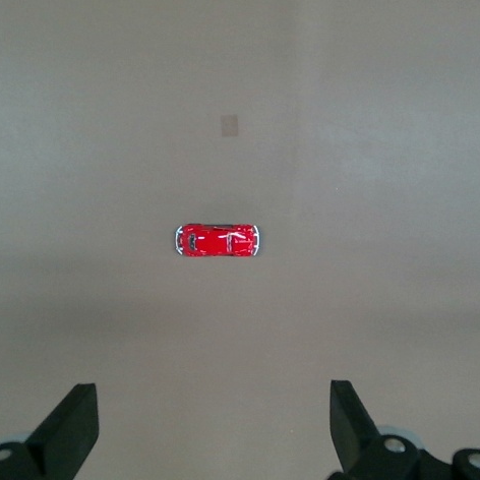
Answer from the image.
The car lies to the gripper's left.
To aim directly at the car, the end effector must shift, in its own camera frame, up.
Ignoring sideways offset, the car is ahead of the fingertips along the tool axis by thirty-nine centimetres.
